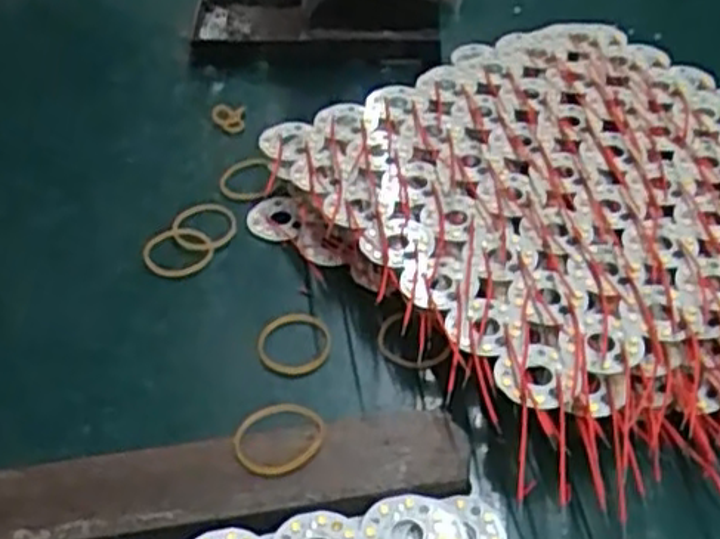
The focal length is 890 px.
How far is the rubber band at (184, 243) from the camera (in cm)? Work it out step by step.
Edge pixels: (140, 253), (215, 253)
Physical size: about 3.5 cm
Apparent size = 215 - 140 = 75 px
Distance from the camera = focal length * physical size / apparent size = 890 * 3.5 / 75 = 41.5 cm
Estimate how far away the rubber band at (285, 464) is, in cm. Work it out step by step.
Edge pixels: (231, 440), (324, 440)
Physical size: about 3.4 cm
Apparent size = 324 - 231 = 93 px
Distance from the camera = focal length * physical size / apparent size = 890 * 3.4 / 93 = 32.5 cm
